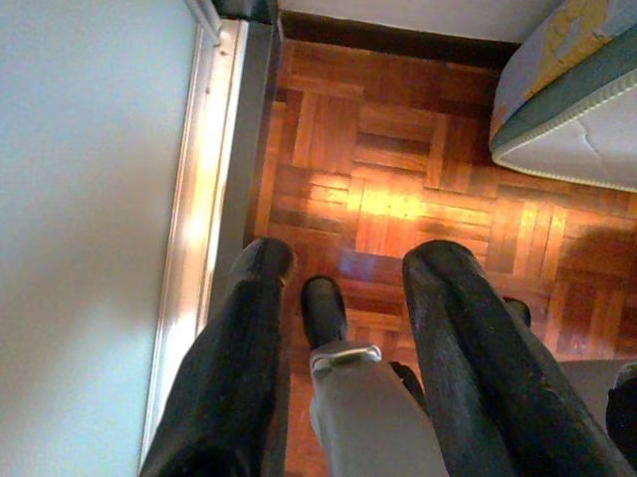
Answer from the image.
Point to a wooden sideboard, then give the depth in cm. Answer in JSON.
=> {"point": null, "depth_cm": null}
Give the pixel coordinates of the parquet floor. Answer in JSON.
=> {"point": [398, 150]}
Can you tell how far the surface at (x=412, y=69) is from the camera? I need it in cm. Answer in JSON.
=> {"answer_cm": 65.9}
